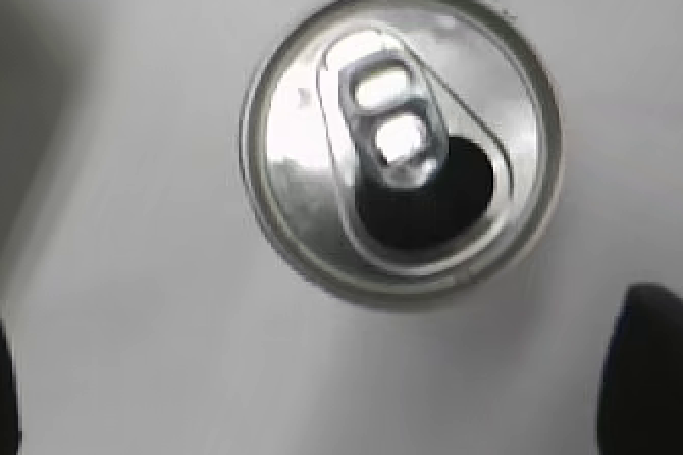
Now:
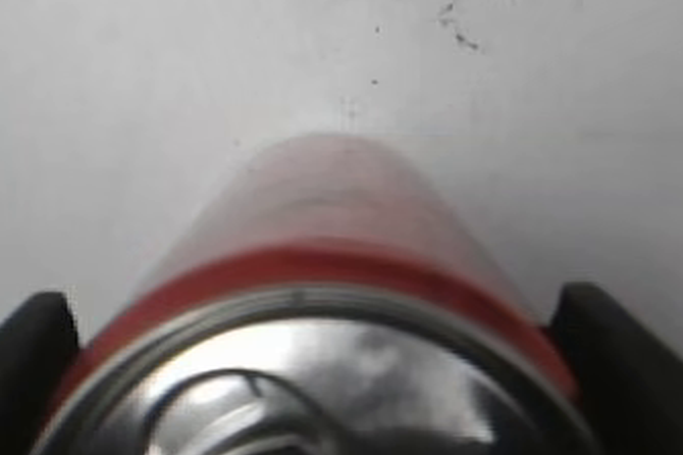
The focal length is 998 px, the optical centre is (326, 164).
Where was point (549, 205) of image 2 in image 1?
hidden
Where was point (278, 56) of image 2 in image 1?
hidden
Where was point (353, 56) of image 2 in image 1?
hidden
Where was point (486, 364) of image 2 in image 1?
[512, 48]
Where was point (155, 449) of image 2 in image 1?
[338, 64]
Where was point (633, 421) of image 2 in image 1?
on the gripper
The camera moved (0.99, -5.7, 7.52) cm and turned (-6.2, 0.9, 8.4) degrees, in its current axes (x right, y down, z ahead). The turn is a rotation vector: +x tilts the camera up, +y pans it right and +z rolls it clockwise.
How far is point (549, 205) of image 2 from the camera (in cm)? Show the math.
Match in image 1: hidden, so can't triangulate
Depth by eye ≈ 22.1 cm
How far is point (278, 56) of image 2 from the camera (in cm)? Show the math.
Match in image 1: hidden, so can't triangulate
Depth by eye ≈ 21.7 cm
